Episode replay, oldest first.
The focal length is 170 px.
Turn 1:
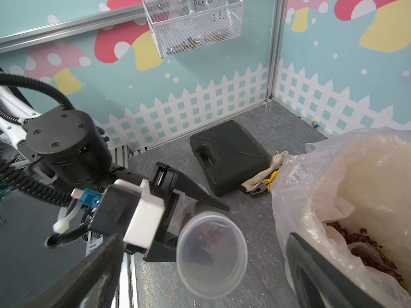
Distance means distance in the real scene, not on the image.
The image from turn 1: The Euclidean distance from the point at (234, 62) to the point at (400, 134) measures 60.0 centimeters.
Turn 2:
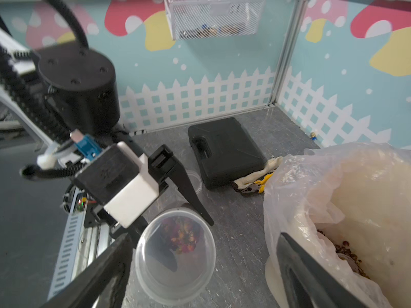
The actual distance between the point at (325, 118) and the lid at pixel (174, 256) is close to 73.1 centimeters.
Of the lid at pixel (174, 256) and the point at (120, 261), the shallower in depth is the point at (120, 261).
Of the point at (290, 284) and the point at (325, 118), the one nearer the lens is the point at (290, 284).
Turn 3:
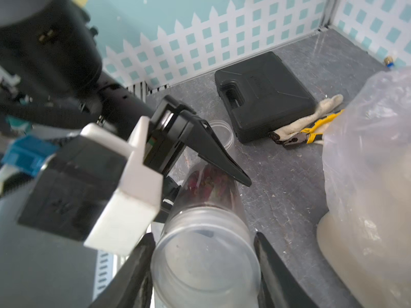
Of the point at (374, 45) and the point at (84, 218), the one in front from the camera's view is the point at (84, 218).
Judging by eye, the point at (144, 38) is 56.1 centimeters from the camera.
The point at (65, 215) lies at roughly 6.5 centimeters from the camera.
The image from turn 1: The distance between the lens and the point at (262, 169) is 52.2 centimeters.
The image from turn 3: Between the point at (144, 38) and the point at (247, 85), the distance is 38.1 centimeters.
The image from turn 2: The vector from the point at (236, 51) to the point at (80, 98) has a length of 66.6 centimeters.
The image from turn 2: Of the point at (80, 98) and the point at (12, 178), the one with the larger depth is the point at (12, 178).
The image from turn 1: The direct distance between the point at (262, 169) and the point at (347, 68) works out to 39.2 centimeters.
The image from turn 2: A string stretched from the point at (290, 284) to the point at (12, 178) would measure 80.4 centimeters.
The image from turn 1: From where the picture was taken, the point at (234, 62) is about 71.6 centimeters away.
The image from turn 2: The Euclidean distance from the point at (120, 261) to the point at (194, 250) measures 5.2 centimeters.
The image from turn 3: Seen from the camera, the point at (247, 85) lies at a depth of 45.7 centimeters.
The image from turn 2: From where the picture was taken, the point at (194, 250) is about 12.0 centimeters away.
